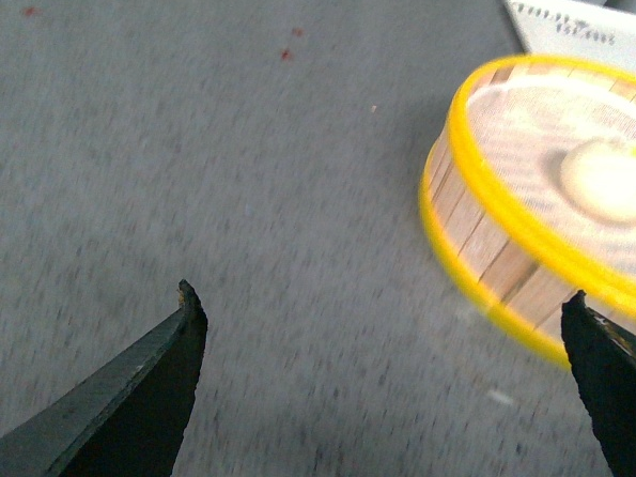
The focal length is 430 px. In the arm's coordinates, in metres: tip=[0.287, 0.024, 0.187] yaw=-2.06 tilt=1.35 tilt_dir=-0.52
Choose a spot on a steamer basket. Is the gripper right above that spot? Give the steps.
Steamer basket: at (509, 239)
Going straight down, the gripper lands at: (327, 459)
Offset right in the picture ~ 0.072 m
Offset up in the picture ~ 0.077 m
Picture right, in the arm's axes = (cos(yaw), sin(yaw)) = (cos(-2.06), sin(-2.06)) = (-0.470, -0.883)
Picture up, in the arm's axes = (-sin(yaw), cos(yaw)) = (0.883, -0.470)
Move = offset right * picture right + offset up * picture up = 0.072 * (-0.470, -0.883) + 0.077 * (0.883, -0.470) = (0.034, -0.100) m
Target = tip + move = (0.287, 0.024) + (0.034, -0.100) = (0.321, -0.076) m
Length of the move = sqrt(0.034**2 + (-0.100)**2) = 0.106 m
Lined up (within 0.02 m)? 0.106 >= 0.02, so no
